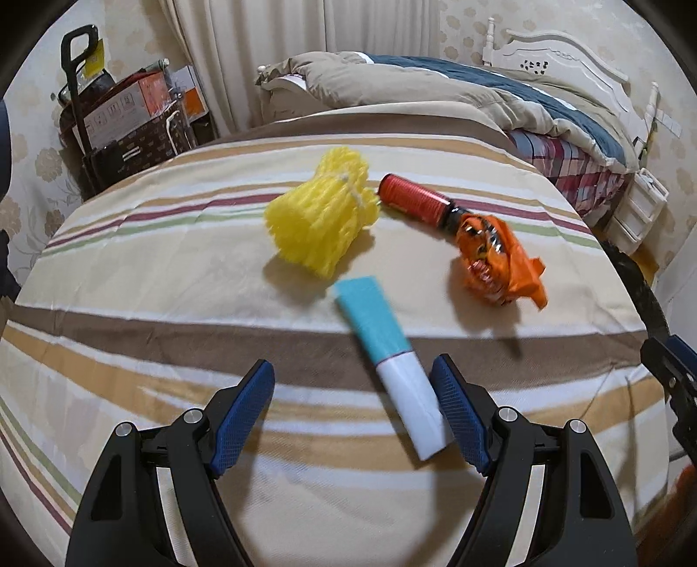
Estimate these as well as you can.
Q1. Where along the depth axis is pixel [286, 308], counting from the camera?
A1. That's 140 mm.

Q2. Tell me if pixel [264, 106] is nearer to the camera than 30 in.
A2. no

